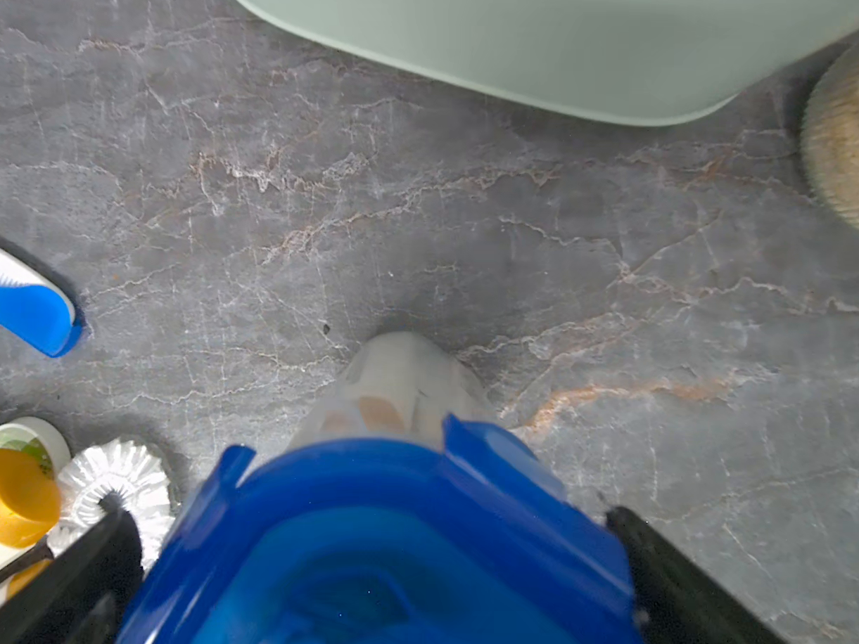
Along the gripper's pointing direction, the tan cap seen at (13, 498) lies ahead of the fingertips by 78 millimeters.
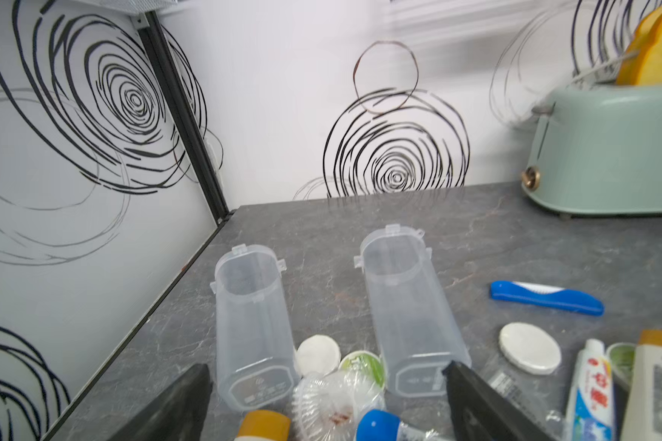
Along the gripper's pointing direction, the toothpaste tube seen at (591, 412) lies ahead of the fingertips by 46 millimeters.
